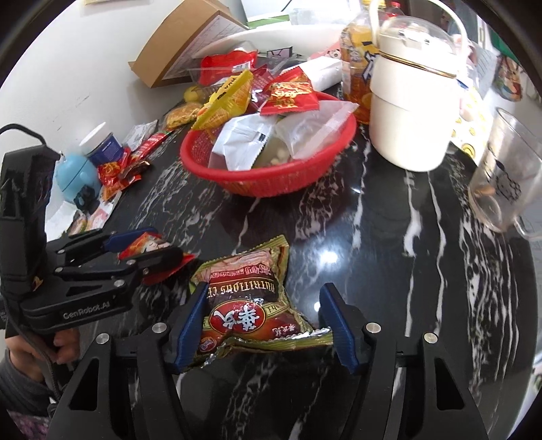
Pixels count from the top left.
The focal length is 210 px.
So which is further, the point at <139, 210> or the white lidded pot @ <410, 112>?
The point at <139, 210>
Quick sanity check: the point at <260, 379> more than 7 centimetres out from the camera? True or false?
True
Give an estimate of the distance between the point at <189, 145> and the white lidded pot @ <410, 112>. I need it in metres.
About 0.217 metres
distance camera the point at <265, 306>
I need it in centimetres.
About 10.0 centimetres
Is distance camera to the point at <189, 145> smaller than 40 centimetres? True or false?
True
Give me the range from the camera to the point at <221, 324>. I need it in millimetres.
About 94 millimetres
